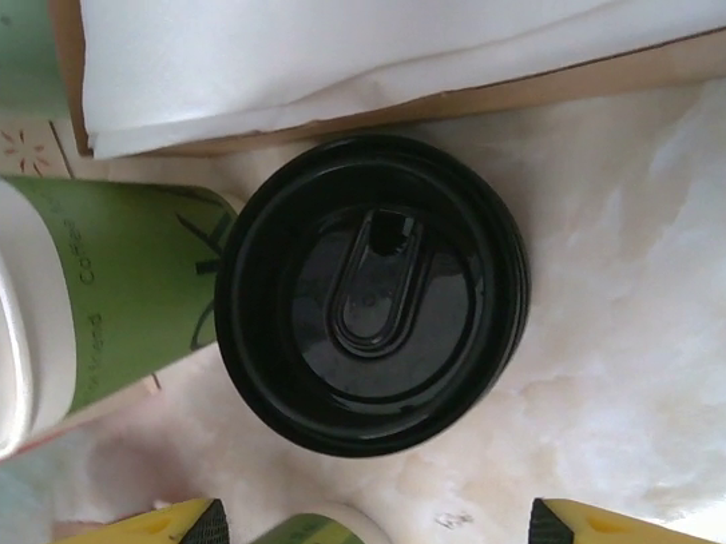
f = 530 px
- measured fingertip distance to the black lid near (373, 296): 3in
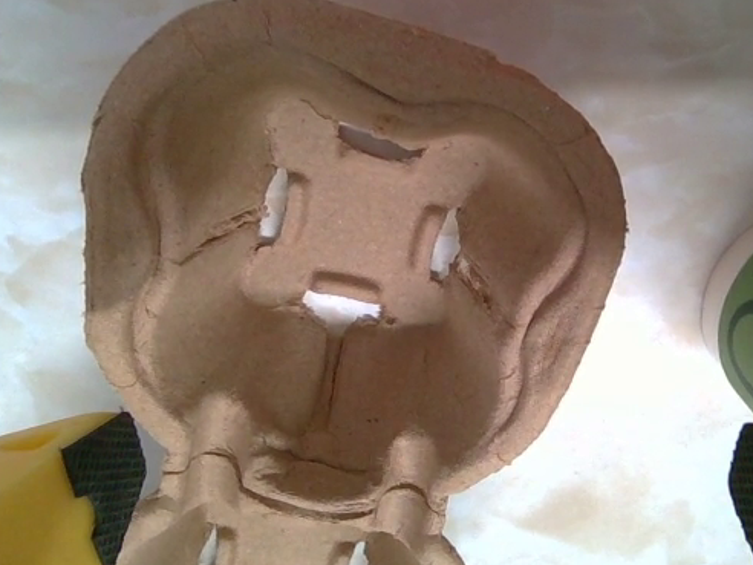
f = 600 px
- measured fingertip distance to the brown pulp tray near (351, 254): 3in
